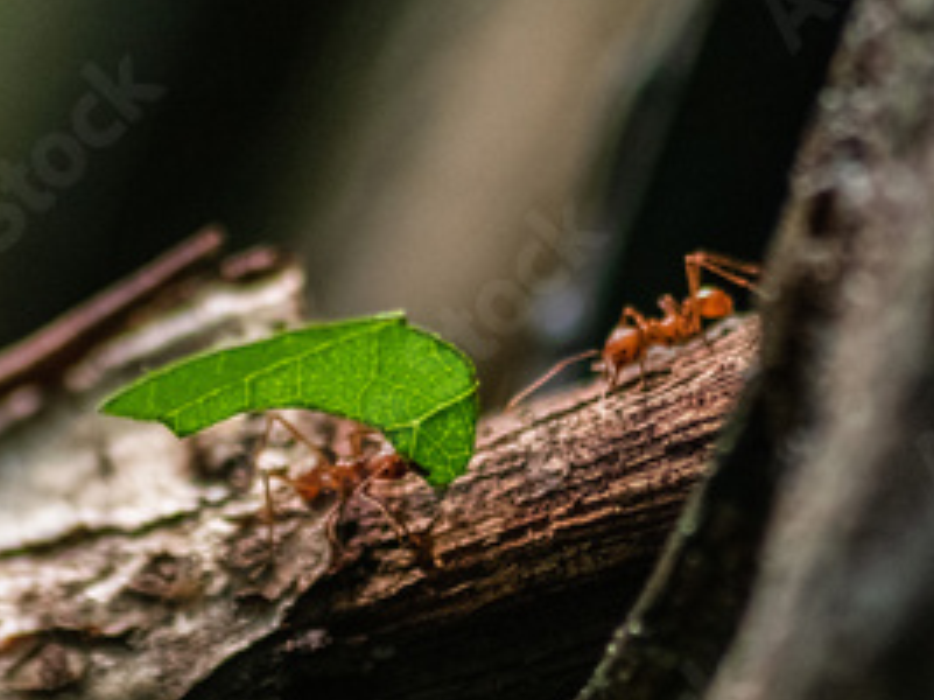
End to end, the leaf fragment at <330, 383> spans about 0.6in.
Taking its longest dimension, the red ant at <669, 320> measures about 0.5in.
